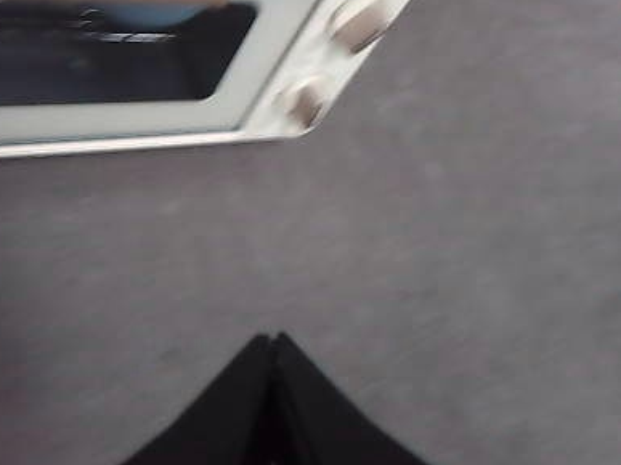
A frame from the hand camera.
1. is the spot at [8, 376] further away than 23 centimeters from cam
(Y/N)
Y
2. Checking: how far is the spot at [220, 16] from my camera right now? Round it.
Close to 38 centimeters.
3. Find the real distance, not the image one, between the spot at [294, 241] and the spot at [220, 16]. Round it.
Close to 19 centimeters.
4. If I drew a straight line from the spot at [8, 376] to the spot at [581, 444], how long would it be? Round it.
40 centimeters
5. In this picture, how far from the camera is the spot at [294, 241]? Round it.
Maybe 52 centimeters.
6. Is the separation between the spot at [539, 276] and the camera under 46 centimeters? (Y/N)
N
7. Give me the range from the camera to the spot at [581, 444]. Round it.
The camera is 55 centimeters from the spot at [581, 444].
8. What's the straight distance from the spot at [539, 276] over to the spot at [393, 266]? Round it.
I get 15 centimeters.
